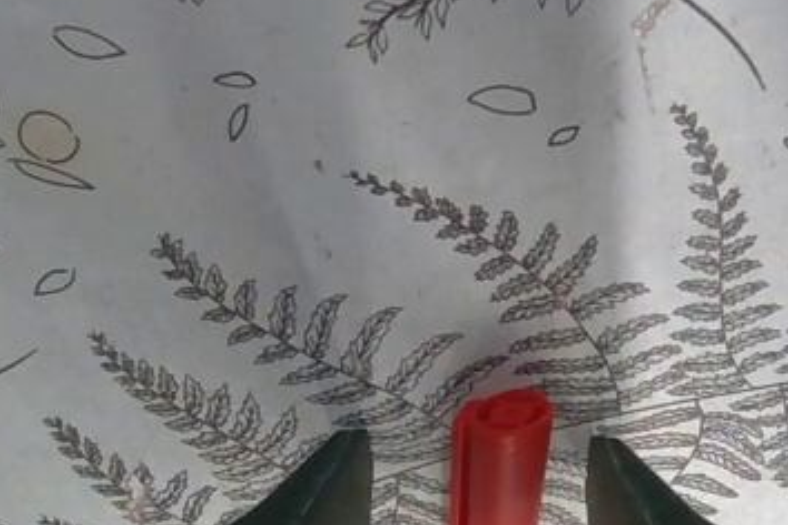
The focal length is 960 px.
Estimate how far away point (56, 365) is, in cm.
14.0
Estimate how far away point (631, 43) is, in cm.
11.9
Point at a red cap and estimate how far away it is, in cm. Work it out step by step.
Location: (501, 430)
Opposite edges: (450, 496), (538, 508)
Span in pixels = √((538 - 450)² + (508 - 496)²) = 89 px
Actual span ≈ 1.4 cm
Distance = focal length × actual span / span in pixels = 960 × 1.4 / 89 = 15.1 cm
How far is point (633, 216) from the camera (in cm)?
13.1
